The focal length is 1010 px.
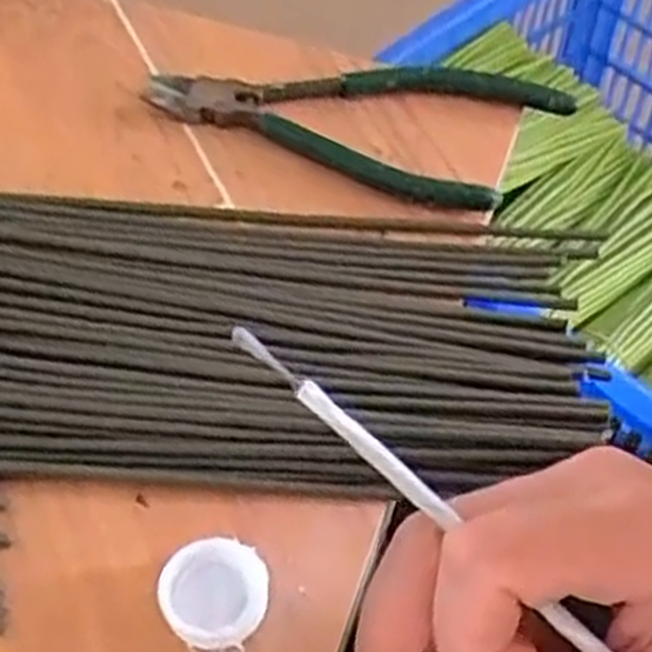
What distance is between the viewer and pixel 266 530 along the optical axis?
1.093ft

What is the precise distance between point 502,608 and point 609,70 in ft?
3.254

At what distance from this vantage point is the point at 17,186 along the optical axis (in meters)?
0.420

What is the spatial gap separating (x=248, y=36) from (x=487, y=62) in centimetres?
53.0

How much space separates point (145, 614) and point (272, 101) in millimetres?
225

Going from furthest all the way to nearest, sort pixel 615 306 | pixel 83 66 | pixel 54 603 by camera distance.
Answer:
1. pixel 615 306
2. pixel 83 66
3. pixel 54 603

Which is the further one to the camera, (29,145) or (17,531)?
(29,145)

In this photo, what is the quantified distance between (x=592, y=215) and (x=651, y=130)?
0.288 m

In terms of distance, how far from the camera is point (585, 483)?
208 millimetres

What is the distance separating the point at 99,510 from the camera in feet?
1.112

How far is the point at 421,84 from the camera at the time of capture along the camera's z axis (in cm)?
44.5

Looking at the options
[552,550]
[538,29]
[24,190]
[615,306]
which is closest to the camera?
[552,550]

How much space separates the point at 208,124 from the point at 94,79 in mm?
59

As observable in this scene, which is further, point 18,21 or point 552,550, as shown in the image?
point 18,21

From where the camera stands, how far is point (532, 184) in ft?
2.802

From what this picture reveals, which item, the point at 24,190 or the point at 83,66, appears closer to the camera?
the point at 24,190

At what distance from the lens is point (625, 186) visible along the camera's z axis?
0.871 metres

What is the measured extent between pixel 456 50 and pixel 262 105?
21.70 inches

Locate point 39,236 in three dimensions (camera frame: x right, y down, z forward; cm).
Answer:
(-10.8, -3.3, 39.9)

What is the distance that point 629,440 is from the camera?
69.6 cm

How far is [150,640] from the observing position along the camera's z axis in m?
0.314

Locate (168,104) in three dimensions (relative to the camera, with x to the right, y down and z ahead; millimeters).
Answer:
(-65, -93, 443)

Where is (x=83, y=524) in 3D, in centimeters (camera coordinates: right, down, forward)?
(-7.9, 6.5, 33.7)
